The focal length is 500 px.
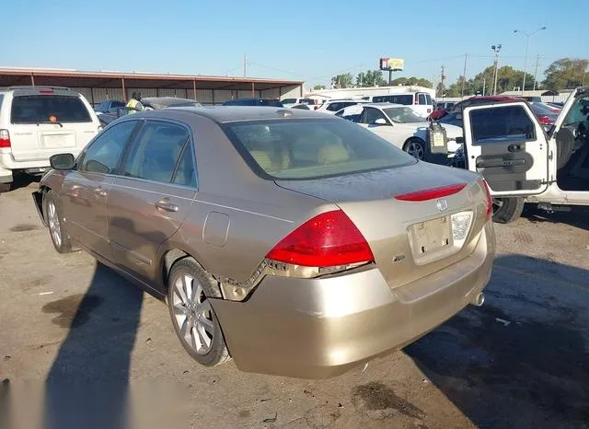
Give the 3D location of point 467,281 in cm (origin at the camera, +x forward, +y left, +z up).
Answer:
(296, -102, -40)

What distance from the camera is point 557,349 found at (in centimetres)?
339

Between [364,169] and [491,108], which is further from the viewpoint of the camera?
[491,108]

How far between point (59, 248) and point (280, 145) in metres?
3.47

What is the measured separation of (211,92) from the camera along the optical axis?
149ft

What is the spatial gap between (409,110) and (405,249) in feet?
39.3

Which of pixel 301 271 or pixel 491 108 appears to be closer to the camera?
pixel 301 271

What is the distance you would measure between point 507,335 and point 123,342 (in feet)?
9.04

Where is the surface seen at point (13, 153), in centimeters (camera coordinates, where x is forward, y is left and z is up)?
(871, 490, 107)

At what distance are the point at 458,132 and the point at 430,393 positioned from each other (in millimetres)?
10613

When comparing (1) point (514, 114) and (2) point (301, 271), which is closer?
(2) point (301, 271)

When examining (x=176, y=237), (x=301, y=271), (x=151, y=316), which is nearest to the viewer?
(x=301, y=271)

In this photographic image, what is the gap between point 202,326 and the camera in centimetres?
319

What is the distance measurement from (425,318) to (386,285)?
38 cm

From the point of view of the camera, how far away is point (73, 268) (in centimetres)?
517

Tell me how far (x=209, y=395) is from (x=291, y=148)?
161 cm

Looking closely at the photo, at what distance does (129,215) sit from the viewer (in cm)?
369

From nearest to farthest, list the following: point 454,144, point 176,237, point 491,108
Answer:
point 176,237 → point 491,108 → point 454,144

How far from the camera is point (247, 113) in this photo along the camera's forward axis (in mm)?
3643

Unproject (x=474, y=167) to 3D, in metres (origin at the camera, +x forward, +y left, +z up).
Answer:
(6.34, -2.28, 0.60)

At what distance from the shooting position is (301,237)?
2.42 metres

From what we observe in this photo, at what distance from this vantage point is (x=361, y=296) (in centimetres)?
240

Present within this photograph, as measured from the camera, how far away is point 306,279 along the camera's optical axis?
239cm
